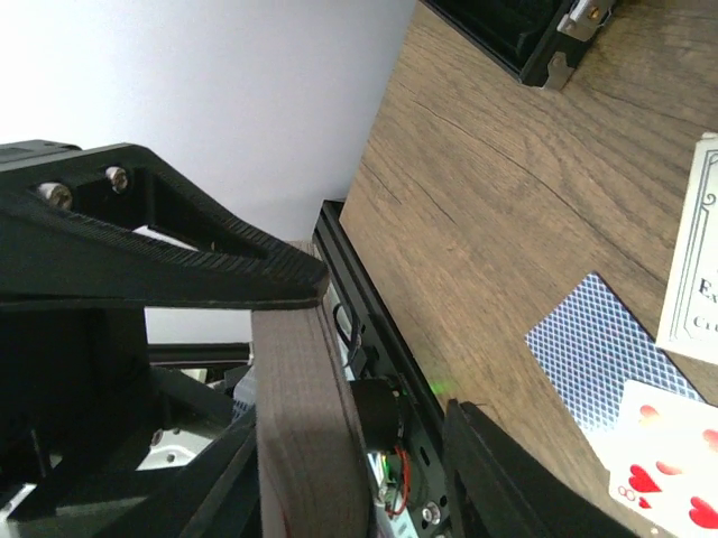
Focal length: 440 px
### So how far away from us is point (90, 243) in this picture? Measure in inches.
Depth: 3.4 inches.

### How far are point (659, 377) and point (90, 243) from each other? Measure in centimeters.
That's roughly 23.5 centimeters.

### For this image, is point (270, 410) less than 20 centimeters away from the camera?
Yes

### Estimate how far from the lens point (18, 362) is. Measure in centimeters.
I'd say 11.0 centimeters.

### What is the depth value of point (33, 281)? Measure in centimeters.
Roughly 8.6 centimeters.

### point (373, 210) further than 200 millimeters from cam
Yes

